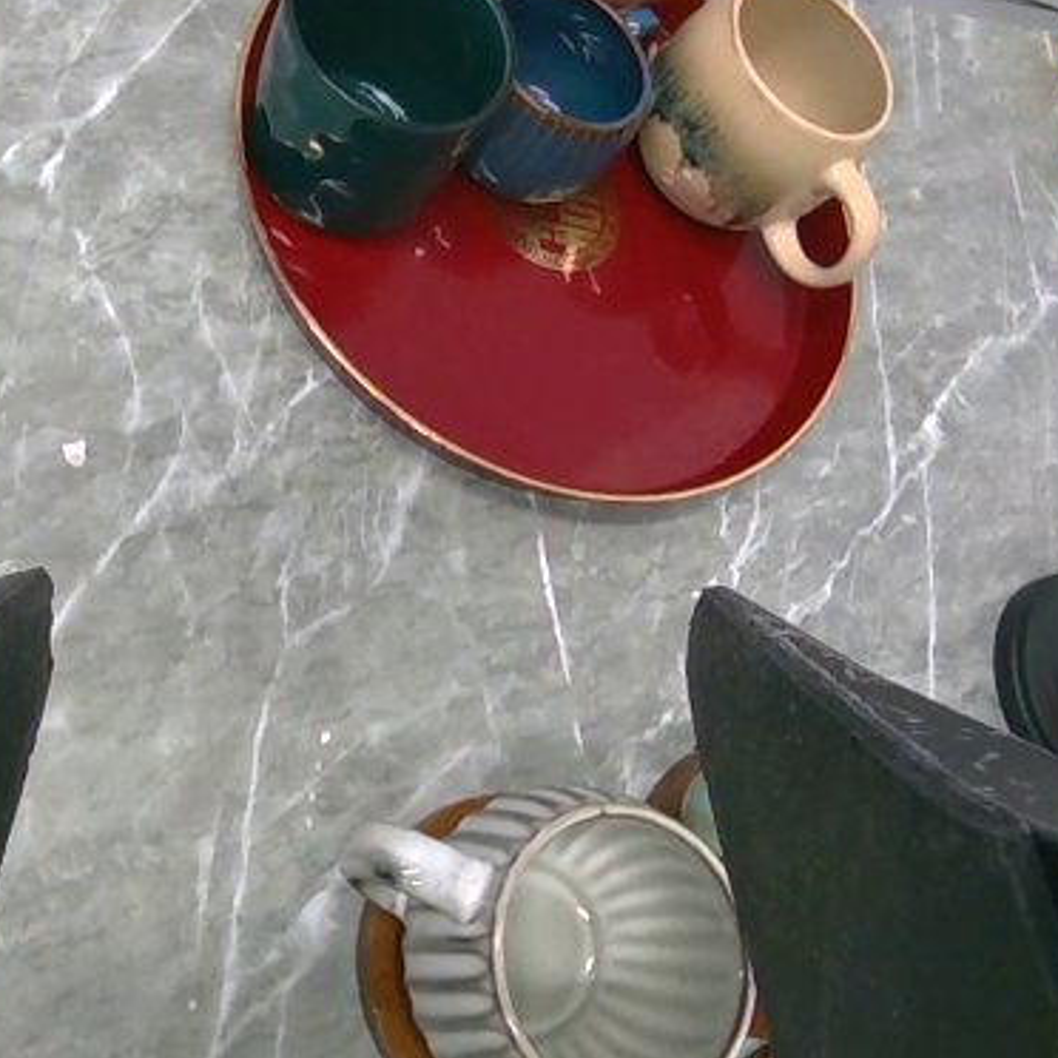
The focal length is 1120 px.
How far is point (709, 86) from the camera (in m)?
0.464
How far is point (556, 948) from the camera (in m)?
0.385
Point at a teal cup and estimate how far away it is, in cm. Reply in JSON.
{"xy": [388, 52], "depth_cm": 45.3}
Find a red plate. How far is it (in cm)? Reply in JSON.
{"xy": [607, 351], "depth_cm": 49.1}
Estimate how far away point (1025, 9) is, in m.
0.716
